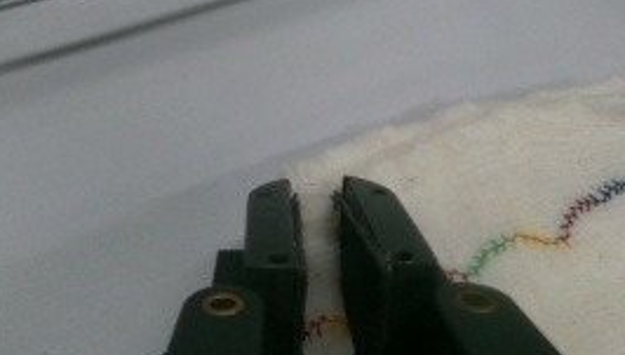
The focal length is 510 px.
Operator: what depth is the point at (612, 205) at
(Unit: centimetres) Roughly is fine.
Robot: around 11 cm
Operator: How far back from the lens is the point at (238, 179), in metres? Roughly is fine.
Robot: around 0.12 m
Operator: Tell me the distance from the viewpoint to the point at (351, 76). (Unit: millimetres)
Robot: around 145 mm
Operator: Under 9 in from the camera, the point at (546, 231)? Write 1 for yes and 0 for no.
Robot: 1
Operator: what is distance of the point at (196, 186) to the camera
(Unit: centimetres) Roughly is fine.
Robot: around 12 cm
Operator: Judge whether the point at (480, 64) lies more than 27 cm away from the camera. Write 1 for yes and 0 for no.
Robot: 0
